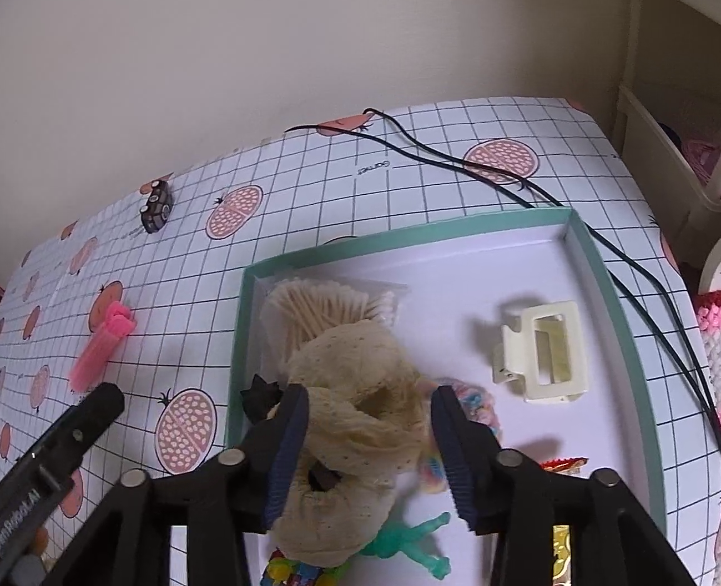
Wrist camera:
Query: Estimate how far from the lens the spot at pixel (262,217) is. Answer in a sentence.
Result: Relative to the camera, the spot at pixel (262,217) sits at a depth of 306 millimetres.
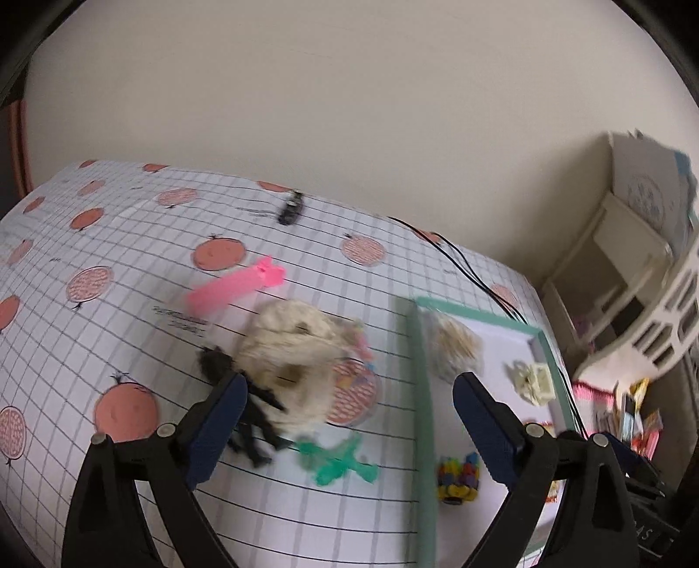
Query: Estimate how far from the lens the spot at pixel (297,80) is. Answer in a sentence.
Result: Relative to the camera, the spot at pixel (297,80) sits at a depth of 341 millimetres.
